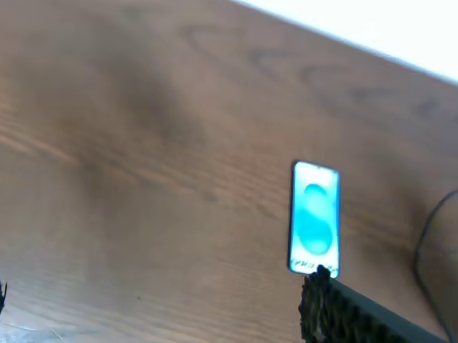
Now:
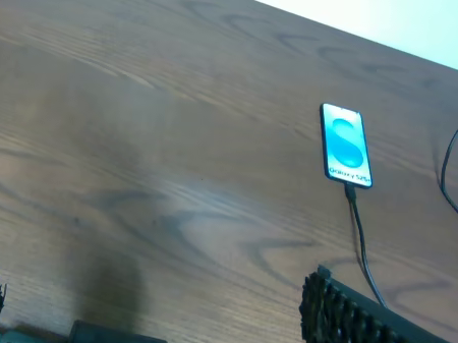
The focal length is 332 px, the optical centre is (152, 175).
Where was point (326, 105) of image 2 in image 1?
[299, 164]
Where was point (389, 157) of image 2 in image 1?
[363, 228]
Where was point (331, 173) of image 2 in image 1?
[293, 266]
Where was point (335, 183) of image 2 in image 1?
[297, 278]
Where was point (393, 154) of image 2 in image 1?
[368, 222]
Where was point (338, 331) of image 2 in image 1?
on the gripper
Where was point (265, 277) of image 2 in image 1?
out of view
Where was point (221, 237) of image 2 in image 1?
out of view
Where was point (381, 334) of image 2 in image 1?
on the gripper
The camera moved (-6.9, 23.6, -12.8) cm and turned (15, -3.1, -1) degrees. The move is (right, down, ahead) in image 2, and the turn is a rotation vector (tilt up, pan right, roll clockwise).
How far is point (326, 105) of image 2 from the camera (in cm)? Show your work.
Match in image 1: (299, 164)
Lens distortion: small
Without the rotation = (299, 164) rotated by (-15, 3.1, 1) degrees = (325, 256)
Parallax in y = 256 - 105 = 151 px
Pixels from centre = 256 - 175 = 81 px
Depth = (focal length · move down - pixels from centre · move ahead) / parallax = (332 · 23.6 - 81 · (-12.8)) / 151 = (7835.2 - (-1036.8)) / 151 = 8872 / 151 = 58.8 cm
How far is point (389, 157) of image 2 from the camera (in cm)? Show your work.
Match in image 1: (363, 228)
Lens distortion: small
Without the rotation = (363, 228) rotated by (-15, 3.1, 1) degrees = (407, 332)
Parallax in y = 332 - 157 = 175 px
Pixels from centre = 332 - 175 = 157 px
Depth = (focal length · move down - pixels from centre · move ahead) / parallax = (332 · 23.6 - 157 · (-12.8)) / 175 = (7835.2 - (-2009.6)) / 175 = 9844.8 / 175 = 56.3 cm
